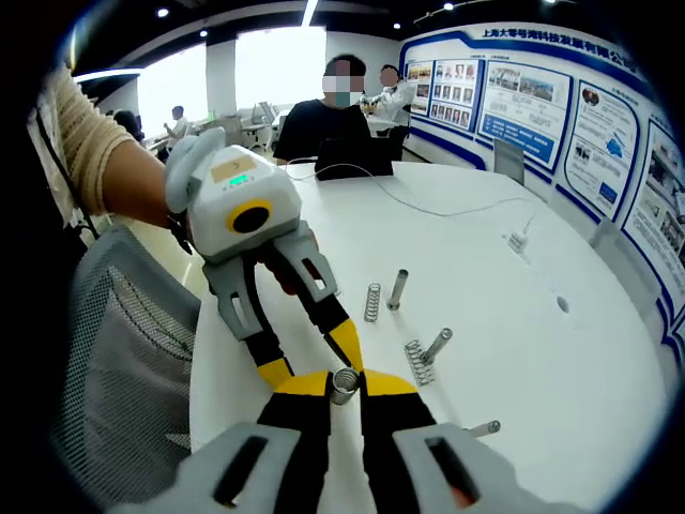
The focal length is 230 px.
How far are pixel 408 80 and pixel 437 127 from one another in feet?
4.763

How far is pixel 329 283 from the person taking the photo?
0.167m

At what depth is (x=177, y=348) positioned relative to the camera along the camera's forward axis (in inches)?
10.03

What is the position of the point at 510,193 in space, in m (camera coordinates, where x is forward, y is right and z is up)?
(0.673, 0.629, 0.273)

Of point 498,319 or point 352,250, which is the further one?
point 352,250

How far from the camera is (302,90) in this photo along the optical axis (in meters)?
3.262

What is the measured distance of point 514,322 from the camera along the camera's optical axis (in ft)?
0.839

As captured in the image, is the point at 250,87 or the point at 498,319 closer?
the point at 498,319

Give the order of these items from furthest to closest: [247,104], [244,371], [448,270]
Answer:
1. [247,104]
2. [448,270]
3. [244,371]

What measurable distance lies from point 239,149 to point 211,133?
0.025m

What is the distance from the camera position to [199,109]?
2.916m

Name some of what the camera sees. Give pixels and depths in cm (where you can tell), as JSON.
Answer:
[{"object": "grey mesh chair", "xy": [119, 354]}, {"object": "pins", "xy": [396, 290], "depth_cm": 25.5}, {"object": "loose spring", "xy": [374, 303], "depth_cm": 27.7}]

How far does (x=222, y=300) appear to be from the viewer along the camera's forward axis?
0.141 meters

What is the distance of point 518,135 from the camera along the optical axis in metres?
1.544

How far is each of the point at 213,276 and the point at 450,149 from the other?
3511 millimetres

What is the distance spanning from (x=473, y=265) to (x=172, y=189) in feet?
1.334

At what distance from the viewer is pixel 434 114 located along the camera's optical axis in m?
2.856

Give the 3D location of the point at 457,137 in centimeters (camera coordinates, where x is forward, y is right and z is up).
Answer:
(252.0, 154.5, 176.7)
